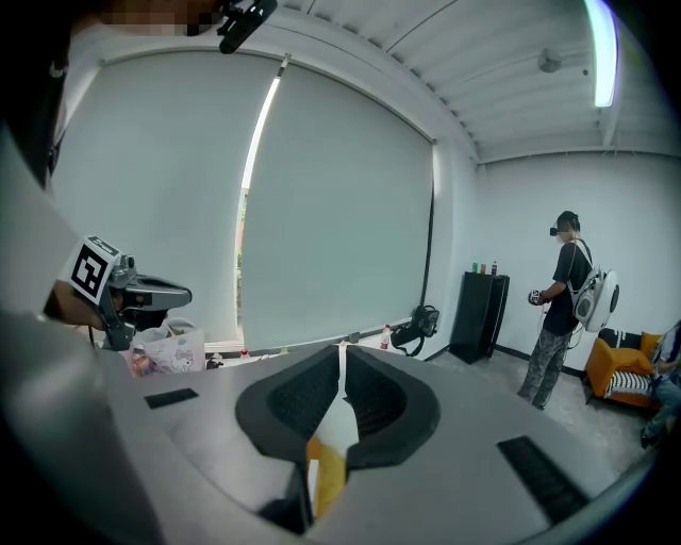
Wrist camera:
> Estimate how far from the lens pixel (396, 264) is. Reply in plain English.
Along the camera's viewing axis, pixel (396, 264) is 4.5 ft out.
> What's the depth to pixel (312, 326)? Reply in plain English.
Pixel (312, 326) is at a depth of 3.4 ft.
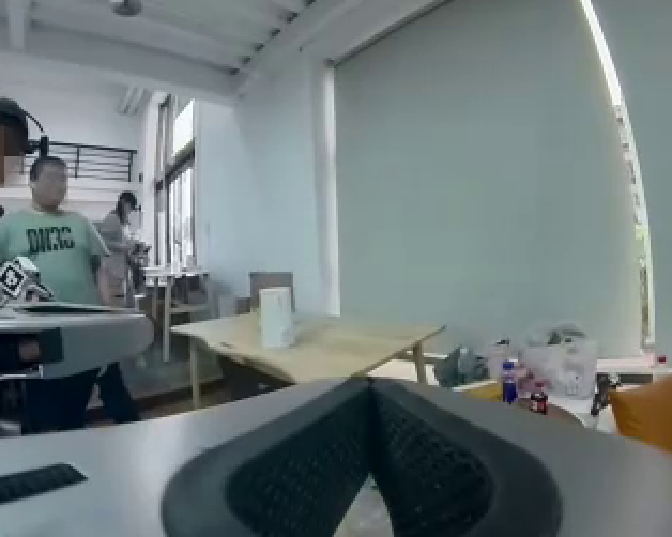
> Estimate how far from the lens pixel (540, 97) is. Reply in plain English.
Along the camera's viewing axis, pixel (540, 97) is 4.0 ft out.
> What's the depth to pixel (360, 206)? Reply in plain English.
Pixel (360, 206) is at a depth of 7.1 ft.
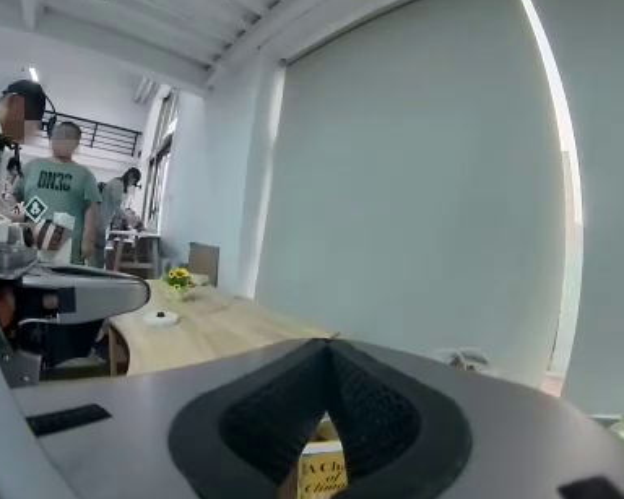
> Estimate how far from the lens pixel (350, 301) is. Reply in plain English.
Along the camera's viewing axis, pixel (350, 301) is 4.4 ft out.
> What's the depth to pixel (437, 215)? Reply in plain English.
Pixel (437, 215) is at a depth of 3.3 ft.
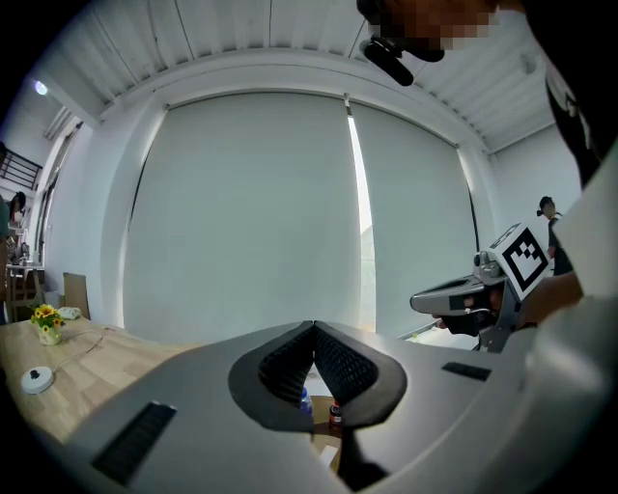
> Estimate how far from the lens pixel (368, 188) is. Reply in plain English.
Along the camera's viewing axis, pixel (368, 188) is 3.0 ft out.
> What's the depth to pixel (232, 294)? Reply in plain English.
Pixel (232, 294) is at a depth of 2.5 ft.
